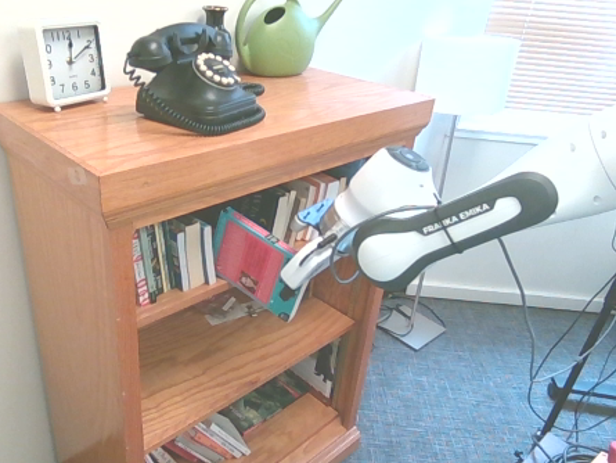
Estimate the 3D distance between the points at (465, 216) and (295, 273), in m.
0.280
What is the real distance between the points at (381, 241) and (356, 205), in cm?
11.8
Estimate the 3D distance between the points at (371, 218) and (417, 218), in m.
0.130
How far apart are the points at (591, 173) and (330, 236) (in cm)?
35.6
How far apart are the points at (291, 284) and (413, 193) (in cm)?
22.8
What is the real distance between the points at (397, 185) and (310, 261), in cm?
16.9
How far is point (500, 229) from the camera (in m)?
0.640
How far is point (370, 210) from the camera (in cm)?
81.1
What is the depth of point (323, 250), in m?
0.857
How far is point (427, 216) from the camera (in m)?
0.685
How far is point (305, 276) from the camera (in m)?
0.853
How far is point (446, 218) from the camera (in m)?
0.670
